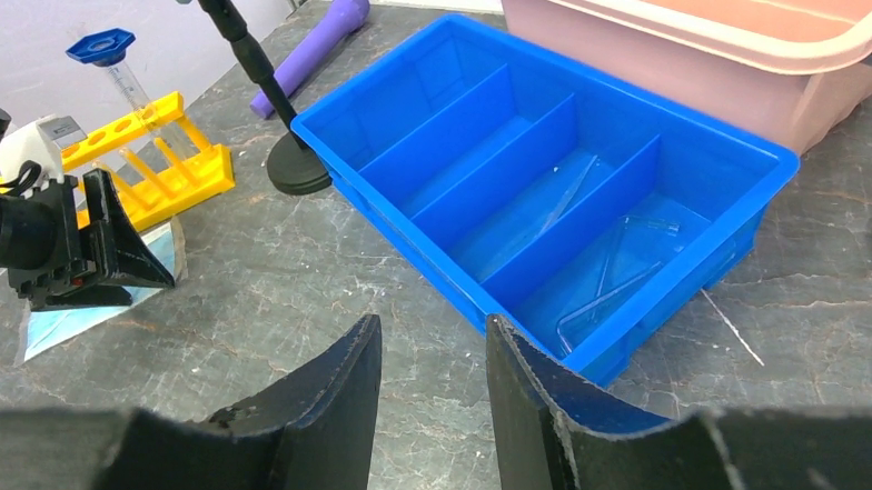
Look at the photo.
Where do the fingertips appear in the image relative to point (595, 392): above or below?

Above

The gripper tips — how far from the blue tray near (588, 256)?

About 25.3 centimeters

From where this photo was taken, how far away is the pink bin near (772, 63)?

About 24.8 centimeters

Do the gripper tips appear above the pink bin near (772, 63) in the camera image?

No

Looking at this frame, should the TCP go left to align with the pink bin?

No

